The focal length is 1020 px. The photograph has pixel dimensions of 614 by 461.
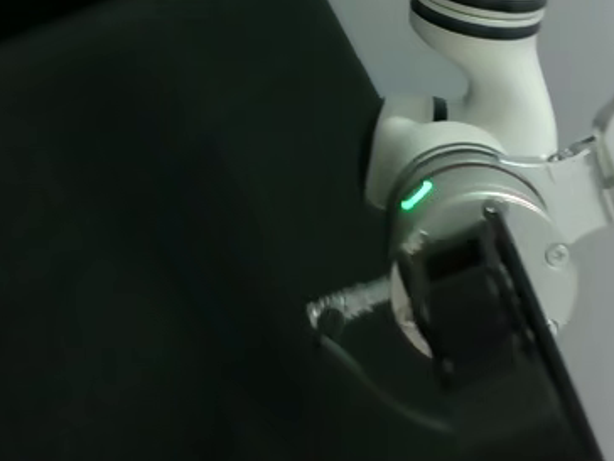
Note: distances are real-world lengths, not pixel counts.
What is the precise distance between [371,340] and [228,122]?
17.5cm

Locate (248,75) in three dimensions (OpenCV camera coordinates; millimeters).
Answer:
(-38, -102, 676)

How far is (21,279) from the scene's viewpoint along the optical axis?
0.487 m

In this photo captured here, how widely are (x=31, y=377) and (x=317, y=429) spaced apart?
20.0 cm

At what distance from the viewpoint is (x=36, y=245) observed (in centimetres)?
50.0

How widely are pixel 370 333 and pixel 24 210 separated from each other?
269mm

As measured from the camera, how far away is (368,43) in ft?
2.619

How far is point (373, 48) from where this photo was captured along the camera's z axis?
0.798 meters

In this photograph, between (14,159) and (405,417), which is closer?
(14,159)

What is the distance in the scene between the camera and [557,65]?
0.733 meters

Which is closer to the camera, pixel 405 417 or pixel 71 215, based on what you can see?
pixel 71 215

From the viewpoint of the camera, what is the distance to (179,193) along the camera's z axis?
58.7 centimetres

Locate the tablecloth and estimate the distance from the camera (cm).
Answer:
[75,233], 52.0 cm

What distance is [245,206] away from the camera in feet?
2.064

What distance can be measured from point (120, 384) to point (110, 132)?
0.138m

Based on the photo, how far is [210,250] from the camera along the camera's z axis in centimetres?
59.3

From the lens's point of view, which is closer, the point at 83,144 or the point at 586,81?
the point at 83,144

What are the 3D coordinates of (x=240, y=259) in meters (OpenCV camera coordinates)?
(-0.040, 0.017, 0.611)
